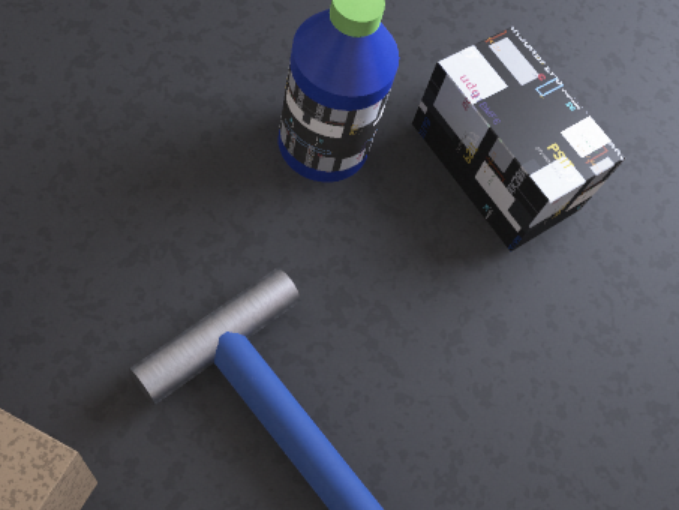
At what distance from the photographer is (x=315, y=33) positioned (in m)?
0.484

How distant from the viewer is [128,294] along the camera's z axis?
20.65 inches

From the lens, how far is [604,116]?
646mm

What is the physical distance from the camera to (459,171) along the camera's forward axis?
58.8cm

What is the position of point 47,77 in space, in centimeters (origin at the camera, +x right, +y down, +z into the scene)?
(-20.6, -12.5, 58.3)

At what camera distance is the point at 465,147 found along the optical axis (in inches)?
22.31

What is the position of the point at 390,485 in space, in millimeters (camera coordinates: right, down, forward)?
(31, 140, 499)

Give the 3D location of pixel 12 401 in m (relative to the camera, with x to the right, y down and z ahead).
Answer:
(-0.192, 0.086, 0.486)

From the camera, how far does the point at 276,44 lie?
0.626 meters

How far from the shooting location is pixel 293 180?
1.896ft

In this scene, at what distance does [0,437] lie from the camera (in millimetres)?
394

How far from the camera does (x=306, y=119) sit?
0.523 metres
